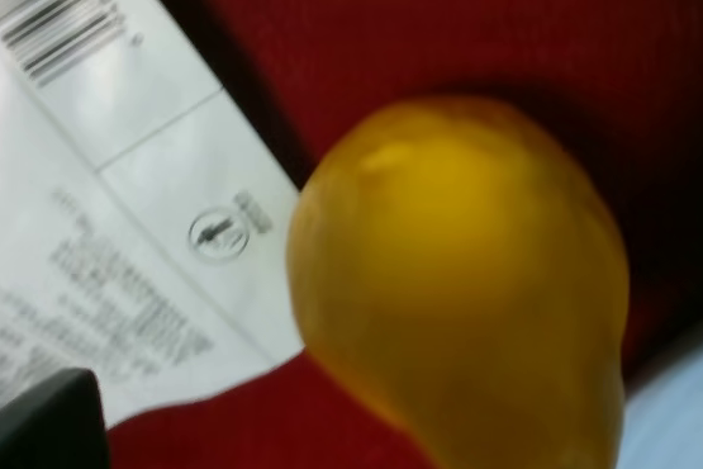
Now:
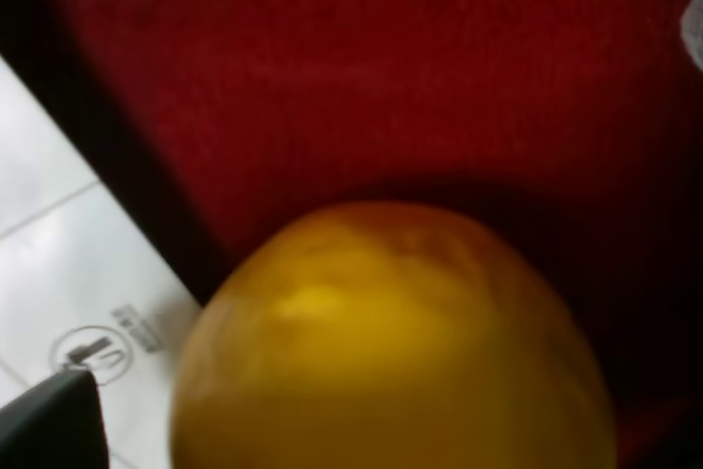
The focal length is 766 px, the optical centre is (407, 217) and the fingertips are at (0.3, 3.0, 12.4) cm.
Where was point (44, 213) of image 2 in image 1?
[183, 116]
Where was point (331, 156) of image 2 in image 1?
[394, 68]
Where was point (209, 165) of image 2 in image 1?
[300, 83]
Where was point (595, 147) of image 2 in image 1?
[606, 46]
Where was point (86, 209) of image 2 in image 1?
[213, 112]
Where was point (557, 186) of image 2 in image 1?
[577, 82]
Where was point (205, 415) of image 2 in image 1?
[318, 244]
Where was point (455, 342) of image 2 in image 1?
[499, 175]
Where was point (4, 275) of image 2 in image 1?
[152, 167]
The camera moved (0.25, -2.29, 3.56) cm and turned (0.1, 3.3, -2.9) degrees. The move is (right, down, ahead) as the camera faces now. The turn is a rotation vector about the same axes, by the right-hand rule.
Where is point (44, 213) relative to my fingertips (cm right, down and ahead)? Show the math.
Match in image 1: (183, 116)
Lens distortion: small
Corrected for the turn = (183, 116) rotated by (-0.1, -3.3, 2.9) degrees = (140, 103)
Parallax in y = 103 − 213 = -110 px
Pixels from centre = 103 − 217 = -114 px
Depth = (focal length × move down − pixels from centre × move ahead) / parallax = (766 × (-2.29) − (-114) × 3.56) / (-110) = (-1754.14 − (-405.84)) / (-110) = -1348.3 / (-110) = 12.3 cm
Right of the camera = (x − centre x) × depth / focal length = (44 − 407) × 12.3 / 766 = -5.8 cm
Down from the camera = (y − centre y) × depth / focal length = (213 − 217) × 12.3 / 766 = -0.1 cm
From the fingertips = (right, down, depth) − fingertips = (-5.8, -0.1, 12.3) − (0.3, 3.0, 12.4) = (-6.1, -3.1, -0.1) cm
Would the fingertips close on that exact spot? no
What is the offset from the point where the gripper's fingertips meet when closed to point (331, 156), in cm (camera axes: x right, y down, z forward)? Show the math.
Match in image 1: (394, 68)
Lens distortion: small
Corrected for the turn = (394, 68) rotated by (-0.1, -3.3, 2.9) degrees = (357, 67)
Parallax in y = 67 − 156 = -89 px
Pixels from centre = 67 − 217 = -150 px
Depth = (focal length × move down − pixels from centre × move ahead) / parallax = (766 × (-2.29) − (-150) × 3.56) / (-89) = (-1754.14 − (-534)) / (-89) = -1220.14 / (-89) = 13.7 cm
Right of the camera = (x − centre x) × depth / focal length = (331 − 407) × 13.7 / 766 = -1.4 cm
Down from the camera = (y − centre y) × depth / focal length = (156 − 217) × 13.7 / 766 = -1.1 cm
From the fingertips = (right, down, depth) − fingertips = (-1.4, -1.1, 13.7) − (0.3, 3.0, 12.4) = (-1.7, -4.1, 1.3) cm
Would the fingertips close on that exact spot? no
